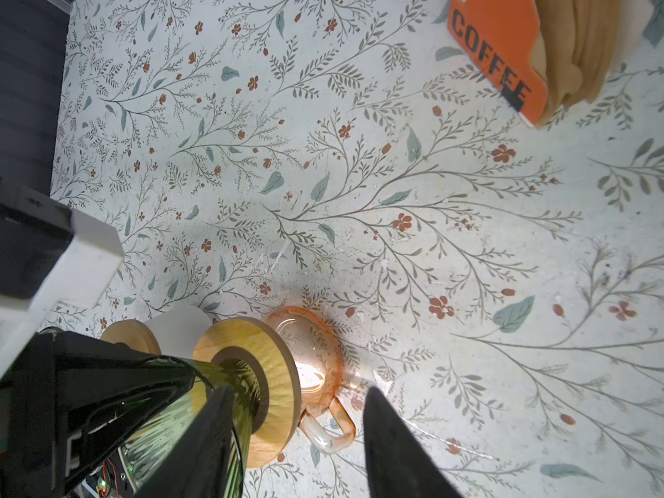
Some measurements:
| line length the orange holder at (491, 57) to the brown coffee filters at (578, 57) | 5.5 cm |
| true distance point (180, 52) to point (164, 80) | 4.5 cm |
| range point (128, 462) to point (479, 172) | 33.7 cm |
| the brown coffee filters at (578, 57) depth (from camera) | 18.7 cm |
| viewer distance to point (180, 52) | 38.3 cm |
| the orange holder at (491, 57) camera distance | 22.5 cm |
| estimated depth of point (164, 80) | 39.3 cm |
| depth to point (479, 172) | 24.7 cm |
